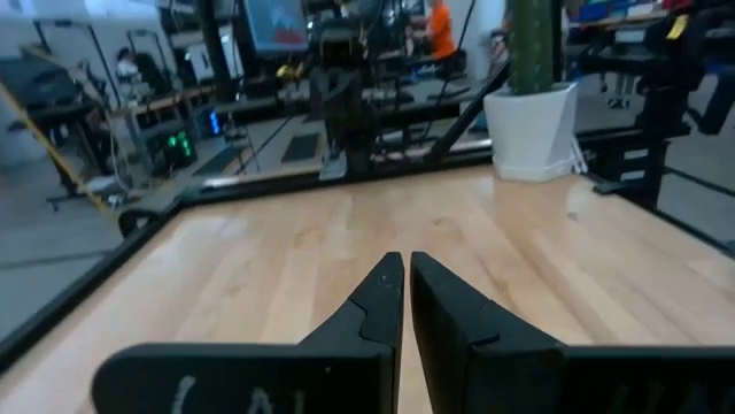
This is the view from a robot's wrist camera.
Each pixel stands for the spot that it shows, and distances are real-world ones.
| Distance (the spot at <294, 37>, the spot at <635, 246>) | 118 centimeters. |
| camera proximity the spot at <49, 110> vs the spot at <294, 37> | The spot at <294, 37>. |
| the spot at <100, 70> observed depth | 416 centimeters. |
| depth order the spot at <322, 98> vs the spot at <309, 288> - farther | The spot at <322, 98>. |
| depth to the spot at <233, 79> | 110 centimeters. |
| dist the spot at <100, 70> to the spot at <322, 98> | 494 centimeters. |
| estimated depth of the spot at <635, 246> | 40 centimeters. |
